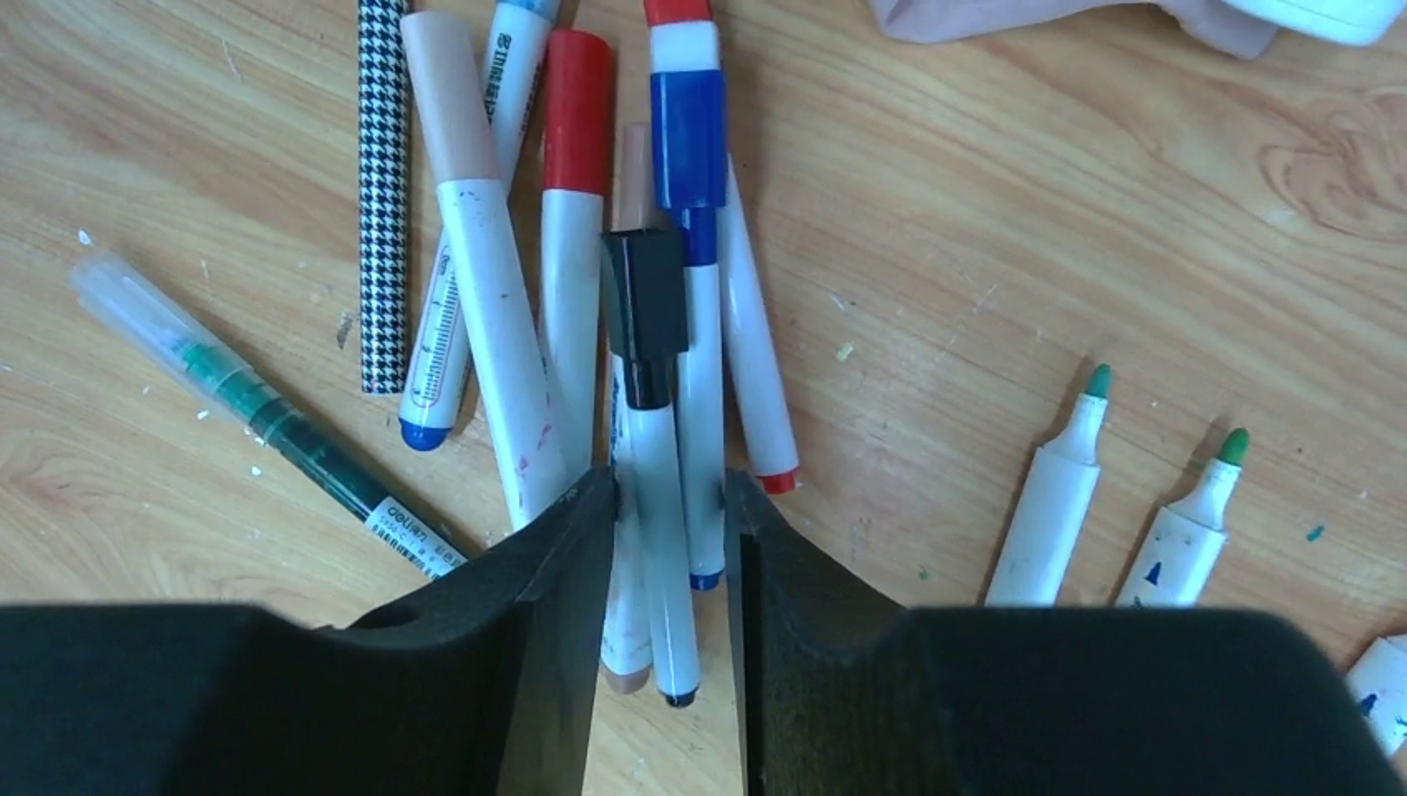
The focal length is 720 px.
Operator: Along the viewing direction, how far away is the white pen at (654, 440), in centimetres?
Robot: 13.6 cm
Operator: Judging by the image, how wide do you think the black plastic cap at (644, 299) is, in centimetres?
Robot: 1.4 cm
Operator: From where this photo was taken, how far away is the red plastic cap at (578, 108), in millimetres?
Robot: 139 mm
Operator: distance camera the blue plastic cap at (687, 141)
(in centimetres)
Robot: 12.6 cm
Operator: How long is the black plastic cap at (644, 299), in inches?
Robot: 1.3 in
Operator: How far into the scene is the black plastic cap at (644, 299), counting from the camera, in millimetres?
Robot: 125 mm
